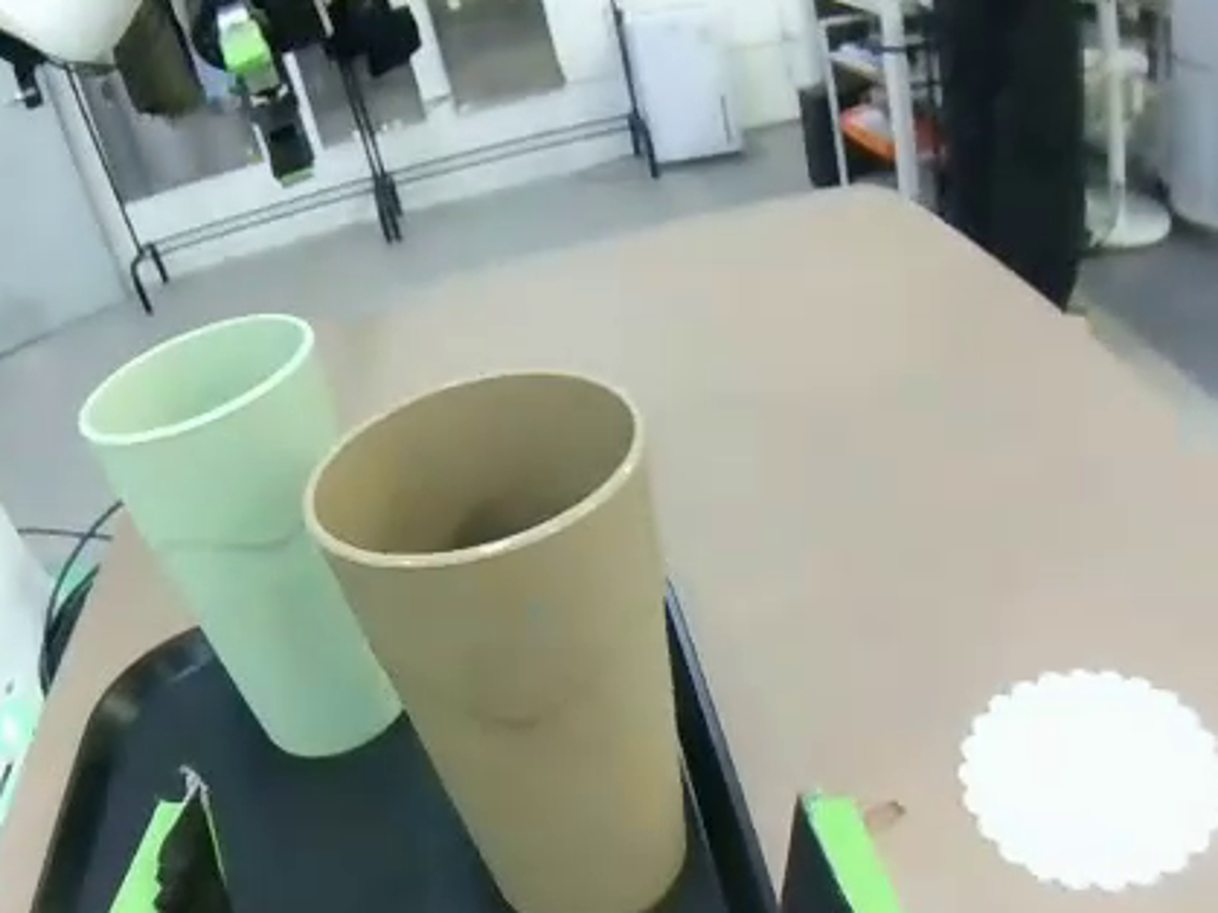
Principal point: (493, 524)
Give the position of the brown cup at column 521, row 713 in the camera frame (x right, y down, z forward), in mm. (7, 43, 250)
